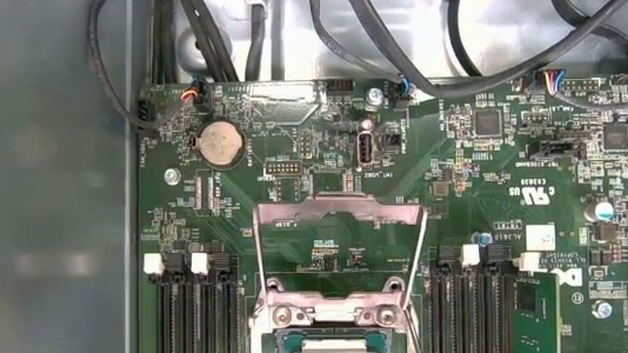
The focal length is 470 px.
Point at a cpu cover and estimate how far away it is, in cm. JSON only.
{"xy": [339, 206], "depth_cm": 21.2}
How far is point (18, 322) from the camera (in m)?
0.135
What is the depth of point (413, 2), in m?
0.229
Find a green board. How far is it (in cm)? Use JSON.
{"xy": [486, 178], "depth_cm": 21.2}
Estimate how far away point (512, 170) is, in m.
0.212
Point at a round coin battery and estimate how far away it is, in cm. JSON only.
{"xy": [220, 144], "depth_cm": 21.1}
